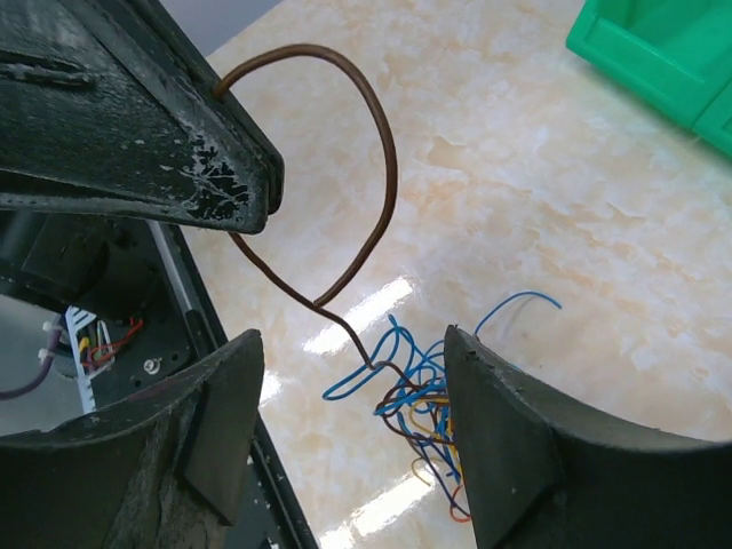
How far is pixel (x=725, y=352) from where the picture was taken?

In this image, the depth of pixel (x=725, y=352) is roughly 26.8 centimeters.

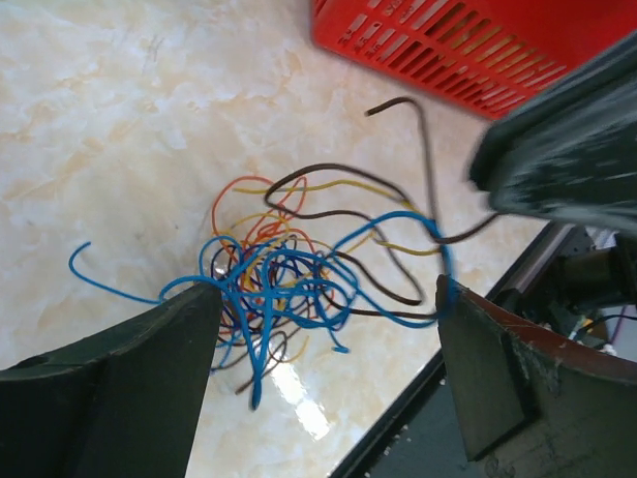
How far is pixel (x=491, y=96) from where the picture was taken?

In this image, the depth of pixel (x=491, y=96) is roughly 42.2 centimeters.

